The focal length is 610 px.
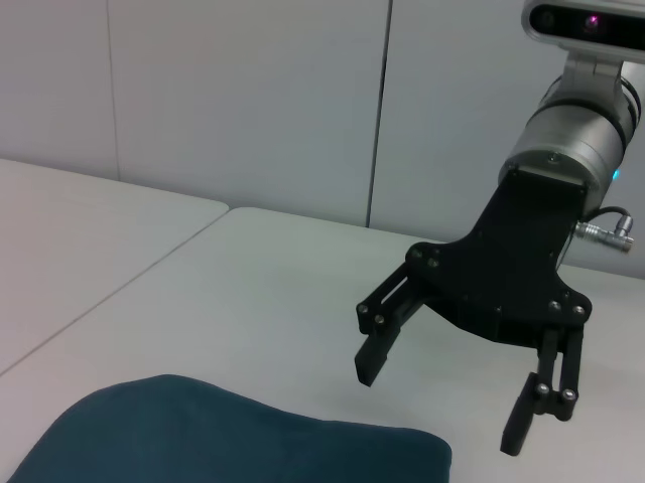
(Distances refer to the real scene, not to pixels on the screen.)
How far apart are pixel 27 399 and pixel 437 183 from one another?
1.793ft

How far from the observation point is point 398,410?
1.573ft

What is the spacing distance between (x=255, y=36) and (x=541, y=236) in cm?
56.9

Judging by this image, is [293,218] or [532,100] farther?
[293,218]

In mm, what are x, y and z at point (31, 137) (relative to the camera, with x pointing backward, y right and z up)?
(-955, -437, 168)

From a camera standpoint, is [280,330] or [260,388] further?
[280,330]

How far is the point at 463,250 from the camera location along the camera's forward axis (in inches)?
13.48

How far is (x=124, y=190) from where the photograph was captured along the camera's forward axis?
894 millimetres

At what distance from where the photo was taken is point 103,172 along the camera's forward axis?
944 mm

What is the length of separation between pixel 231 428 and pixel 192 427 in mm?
28

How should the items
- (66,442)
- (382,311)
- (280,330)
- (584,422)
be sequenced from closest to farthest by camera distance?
(382,311) < (66,442) < (584,422) < (280,330)

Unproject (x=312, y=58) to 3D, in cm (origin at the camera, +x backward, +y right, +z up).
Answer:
(-78.9, -0.4, 24.0)

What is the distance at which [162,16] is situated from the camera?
82.4 cm

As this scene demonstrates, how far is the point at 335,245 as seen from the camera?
773mm

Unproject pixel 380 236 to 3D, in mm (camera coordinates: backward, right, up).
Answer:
(-810, 85, 12)

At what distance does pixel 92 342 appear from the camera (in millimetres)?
533

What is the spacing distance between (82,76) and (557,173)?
74.1 centimetres

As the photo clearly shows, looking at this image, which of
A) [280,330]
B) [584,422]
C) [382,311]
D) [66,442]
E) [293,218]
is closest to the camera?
[382,311]

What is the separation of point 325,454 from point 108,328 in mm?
258

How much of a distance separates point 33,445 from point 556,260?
0.35 m

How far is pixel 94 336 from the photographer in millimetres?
541

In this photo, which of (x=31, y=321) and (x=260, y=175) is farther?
(x=260, y=175)

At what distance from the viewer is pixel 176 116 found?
874 mm
